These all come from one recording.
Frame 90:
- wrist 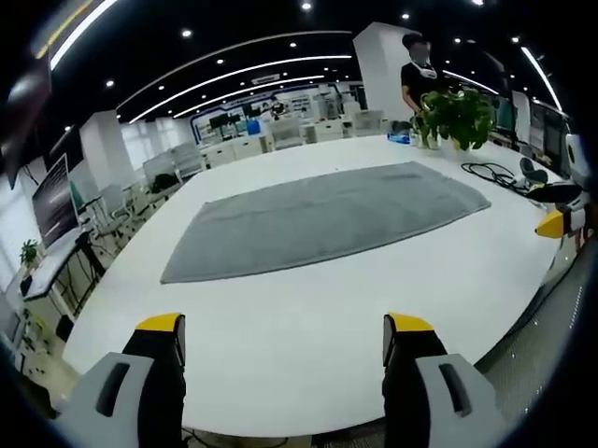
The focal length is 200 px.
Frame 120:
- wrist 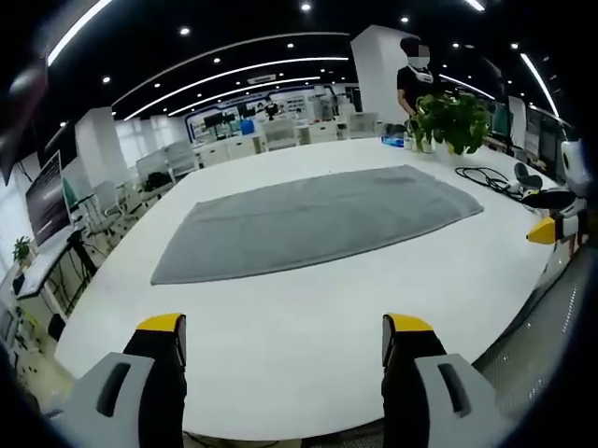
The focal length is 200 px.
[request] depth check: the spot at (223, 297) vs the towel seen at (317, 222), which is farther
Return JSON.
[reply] {"answer": "towel seen at (317, 222)"}
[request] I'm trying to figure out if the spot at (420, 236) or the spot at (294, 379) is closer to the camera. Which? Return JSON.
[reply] {"answer": "spot at (294, 379)"}
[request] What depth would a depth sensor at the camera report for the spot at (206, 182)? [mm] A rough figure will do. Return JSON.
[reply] {"answer_mm": 769}
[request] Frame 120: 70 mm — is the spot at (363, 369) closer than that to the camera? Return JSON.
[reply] {"answer": false}
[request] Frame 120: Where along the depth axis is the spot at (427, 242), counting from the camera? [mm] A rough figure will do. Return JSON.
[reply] {"answer_mm": 265}
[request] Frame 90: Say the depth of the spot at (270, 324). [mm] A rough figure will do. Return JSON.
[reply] {"answer_mm": 203}
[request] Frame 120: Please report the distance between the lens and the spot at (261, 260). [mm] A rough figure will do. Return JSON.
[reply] {"answer_mm": 299}
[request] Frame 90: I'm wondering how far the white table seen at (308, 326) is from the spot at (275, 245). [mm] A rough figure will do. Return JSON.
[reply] {"answer_mm": 161}
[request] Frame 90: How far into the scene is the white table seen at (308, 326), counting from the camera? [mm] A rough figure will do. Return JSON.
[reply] {"answer_mm": 193}
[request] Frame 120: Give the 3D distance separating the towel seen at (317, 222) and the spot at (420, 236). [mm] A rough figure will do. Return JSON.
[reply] {"answer_mm": 189}
